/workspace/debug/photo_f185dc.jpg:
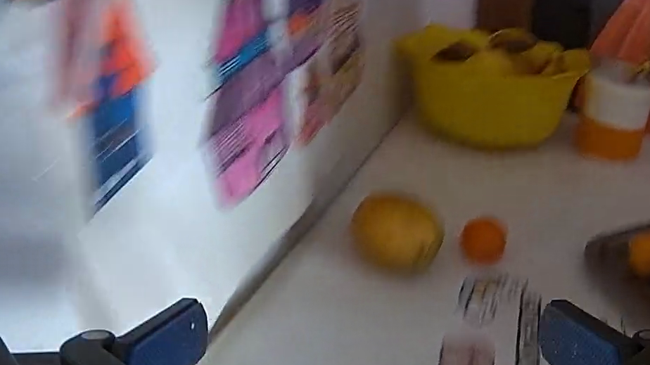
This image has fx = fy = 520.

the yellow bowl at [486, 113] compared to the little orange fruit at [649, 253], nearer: the little orange fruit
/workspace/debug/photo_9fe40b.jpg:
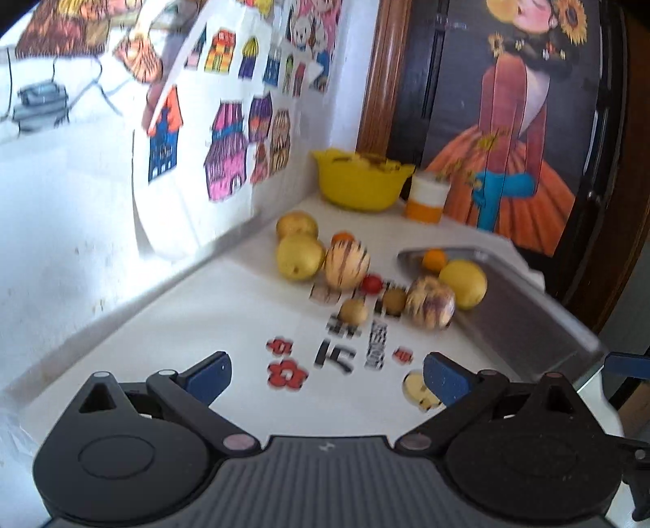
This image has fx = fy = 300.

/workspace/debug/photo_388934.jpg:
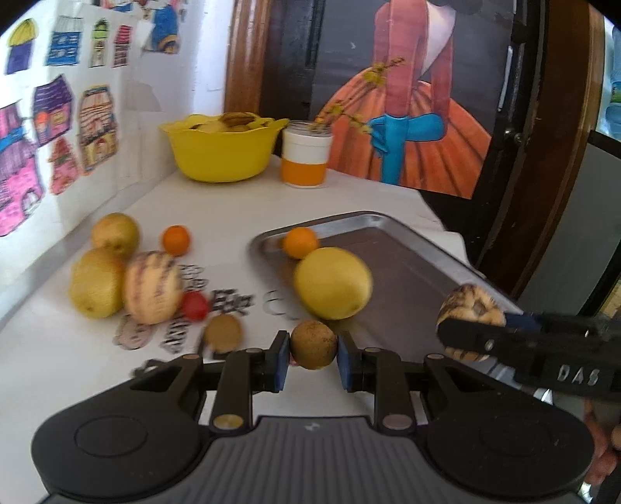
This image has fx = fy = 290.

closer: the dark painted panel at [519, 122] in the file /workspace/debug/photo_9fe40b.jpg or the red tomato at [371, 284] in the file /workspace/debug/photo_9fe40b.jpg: the red tomato
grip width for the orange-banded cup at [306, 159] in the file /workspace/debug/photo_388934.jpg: 0.08 metres
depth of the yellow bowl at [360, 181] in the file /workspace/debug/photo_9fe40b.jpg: 0.53 metres
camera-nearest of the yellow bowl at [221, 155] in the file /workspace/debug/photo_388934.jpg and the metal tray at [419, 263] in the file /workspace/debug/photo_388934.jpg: the metal tray
